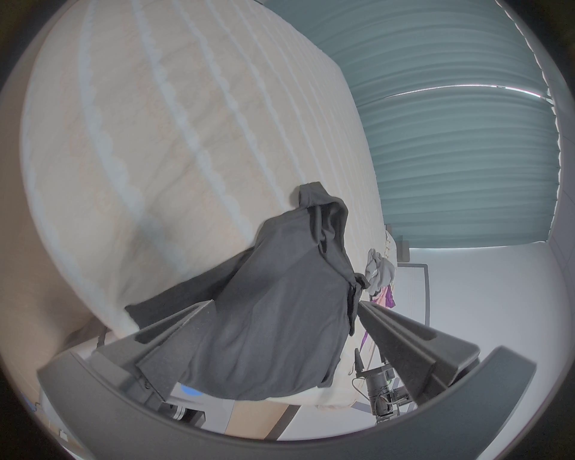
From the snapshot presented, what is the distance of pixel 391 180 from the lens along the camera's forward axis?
136.6 cm

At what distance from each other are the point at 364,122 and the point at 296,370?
172.7 centimetres

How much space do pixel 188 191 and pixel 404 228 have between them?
2103 mm

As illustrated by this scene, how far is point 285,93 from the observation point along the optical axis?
23.9 cm

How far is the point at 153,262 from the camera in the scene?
0.330 ft

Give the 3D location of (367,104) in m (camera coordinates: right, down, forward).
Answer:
(0.724, -1.123, 1.058)

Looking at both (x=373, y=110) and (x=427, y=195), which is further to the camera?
(x=427, y=195)

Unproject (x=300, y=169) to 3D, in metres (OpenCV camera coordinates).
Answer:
(0.024, -0.107, 0.263)

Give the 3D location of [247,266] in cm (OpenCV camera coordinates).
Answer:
(-4.0, 3.6, 15.1)

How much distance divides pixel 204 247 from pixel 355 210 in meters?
0.504

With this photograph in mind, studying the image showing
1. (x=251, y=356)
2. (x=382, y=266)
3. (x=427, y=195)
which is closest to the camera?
(x=251, y=356)

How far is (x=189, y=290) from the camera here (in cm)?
11.5

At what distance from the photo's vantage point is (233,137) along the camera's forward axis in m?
0.160

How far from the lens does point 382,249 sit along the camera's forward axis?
1145mm

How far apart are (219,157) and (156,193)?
7.4cm

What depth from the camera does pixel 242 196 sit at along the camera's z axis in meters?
0.171

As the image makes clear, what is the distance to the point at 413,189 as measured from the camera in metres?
1.284

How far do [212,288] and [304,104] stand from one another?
387 millimetres

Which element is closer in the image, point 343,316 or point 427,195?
point 343,316

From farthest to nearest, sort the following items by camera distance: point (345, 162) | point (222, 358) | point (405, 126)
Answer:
point (405, 126) → point (345, 162) → point (222, 358)

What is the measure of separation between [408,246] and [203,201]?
2189mm

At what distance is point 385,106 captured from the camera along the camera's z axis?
3.237 feet
